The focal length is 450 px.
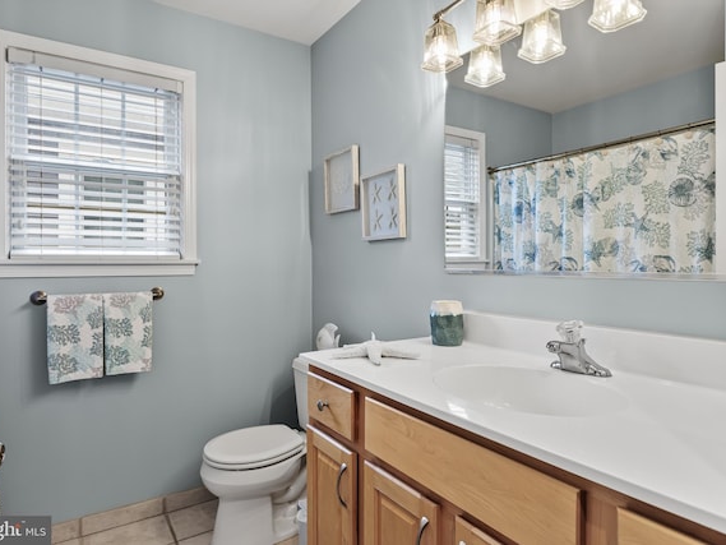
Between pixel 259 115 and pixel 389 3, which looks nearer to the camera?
pixel 389 3

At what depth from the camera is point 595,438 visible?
28.0 inches

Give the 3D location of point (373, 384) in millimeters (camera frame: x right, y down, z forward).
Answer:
(25, 273, 1093)

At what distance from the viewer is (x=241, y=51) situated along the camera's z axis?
7.92 feet

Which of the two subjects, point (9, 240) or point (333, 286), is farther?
point (333, 286)

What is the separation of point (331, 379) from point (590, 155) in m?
0.97

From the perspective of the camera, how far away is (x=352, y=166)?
220 centimetres

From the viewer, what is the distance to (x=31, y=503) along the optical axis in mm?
1941

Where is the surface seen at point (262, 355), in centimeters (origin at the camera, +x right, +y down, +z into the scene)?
(-55, 46, 248)

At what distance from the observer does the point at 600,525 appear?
2.10 feet

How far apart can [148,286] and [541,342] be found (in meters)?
1.80

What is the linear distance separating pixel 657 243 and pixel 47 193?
2313mm

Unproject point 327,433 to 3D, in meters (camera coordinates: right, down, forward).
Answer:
(-0.10, 0.47, 1.32)

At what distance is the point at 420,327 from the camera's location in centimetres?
183

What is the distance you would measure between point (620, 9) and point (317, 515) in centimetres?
165

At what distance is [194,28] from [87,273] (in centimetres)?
133

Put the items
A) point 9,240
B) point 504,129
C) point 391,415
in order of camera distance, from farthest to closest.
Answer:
point 9,240
point 504,129
point 391,415

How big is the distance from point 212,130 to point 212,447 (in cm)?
154

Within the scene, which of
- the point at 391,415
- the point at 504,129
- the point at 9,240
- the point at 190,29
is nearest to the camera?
the point at 391,415

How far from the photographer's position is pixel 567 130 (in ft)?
4.28

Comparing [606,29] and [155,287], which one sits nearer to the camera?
[606,29]

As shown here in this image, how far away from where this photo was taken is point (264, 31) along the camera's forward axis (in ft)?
8.06

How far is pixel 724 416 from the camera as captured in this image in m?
0.80
